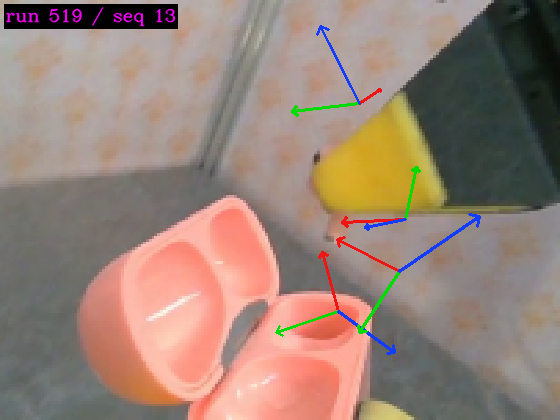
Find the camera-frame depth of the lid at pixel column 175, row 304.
9.1 centimeters.
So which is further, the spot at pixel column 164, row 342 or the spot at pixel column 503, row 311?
The spot at pixel column 503, row 311.
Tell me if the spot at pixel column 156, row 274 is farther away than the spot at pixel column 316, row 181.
No.
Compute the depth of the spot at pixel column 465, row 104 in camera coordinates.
17.6 centimeters.
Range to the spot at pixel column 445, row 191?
17.5 centimeters.
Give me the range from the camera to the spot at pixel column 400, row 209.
18.2 centimeters.
